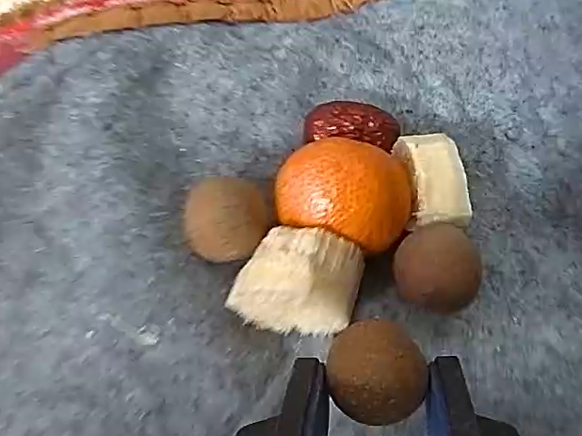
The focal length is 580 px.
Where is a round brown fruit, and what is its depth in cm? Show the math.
Pixel: (379, 373)
Opposite edges: (338, 335), (413, 410)
Span in pixels = √((413 - 338)² + (410 - 335)²) = 106 px
True span ≈ 2.1 cm
Depth = focal length × true span / span in pixels = 580 × 2.1 / 106 = 11.5 cm
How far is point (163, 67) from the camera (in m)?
0.169
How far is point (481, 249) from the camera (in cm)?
16.7
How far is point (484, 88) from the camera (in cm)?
18.4
